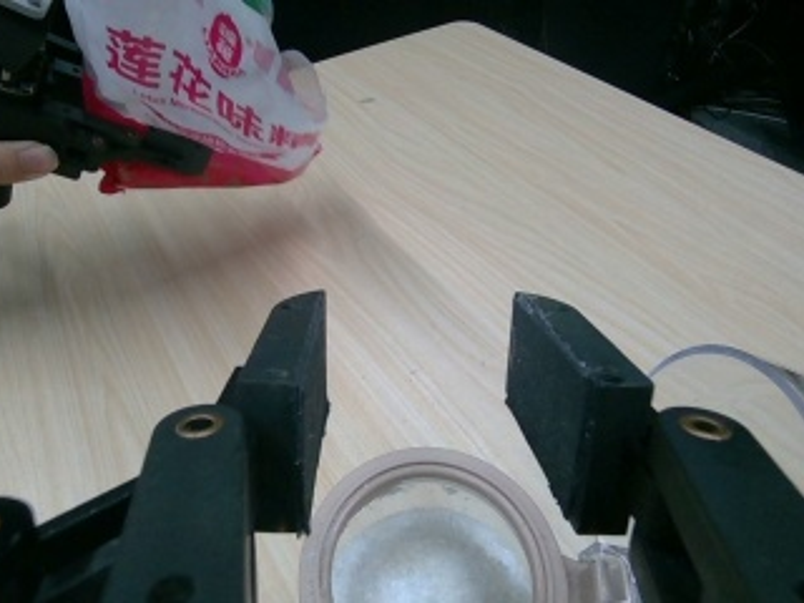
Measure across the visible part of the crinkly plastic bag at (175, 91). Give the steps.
Actual span ≈ 14.1 cm
Edge pixels: (86, 97), (317, 84)
Apparent span = √((317 - 86)² + (97 - 84)²) = 231 px
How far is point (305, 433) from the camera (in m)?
0.075
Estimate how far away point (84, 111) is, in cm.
29.0
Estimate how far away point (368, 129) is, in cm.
50.6
